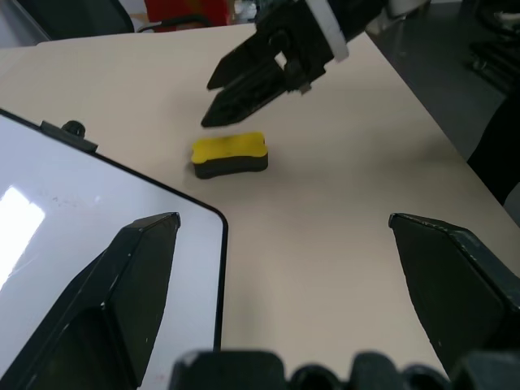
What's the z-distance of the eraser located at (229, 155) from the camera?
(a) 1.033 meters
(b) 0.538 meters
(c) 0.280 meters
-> (c)
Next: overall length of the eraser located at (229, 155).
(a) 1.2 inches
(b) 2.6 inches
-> (b)
